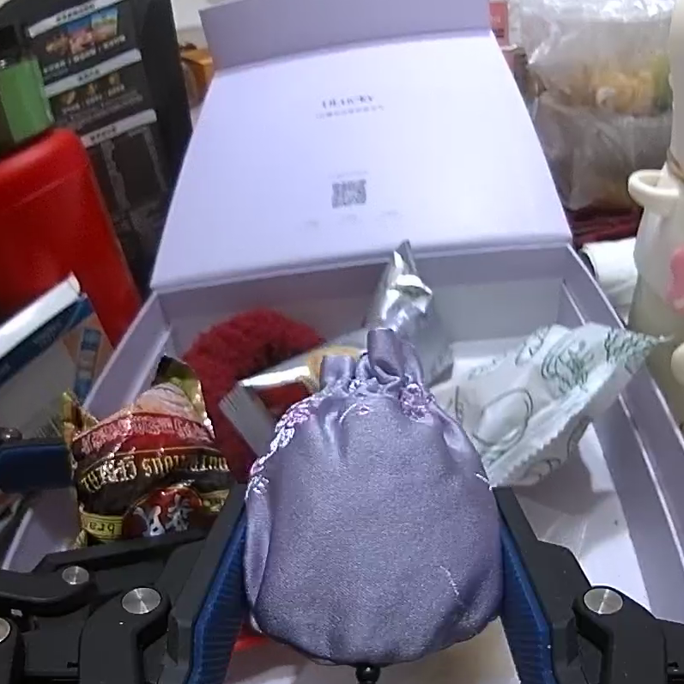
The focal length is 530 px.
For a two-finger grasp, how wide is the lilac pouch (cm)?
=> 4.9
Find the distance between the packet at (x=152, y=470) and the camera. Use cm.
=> 13.3
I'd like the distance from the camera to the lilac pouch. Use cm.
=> 9.4
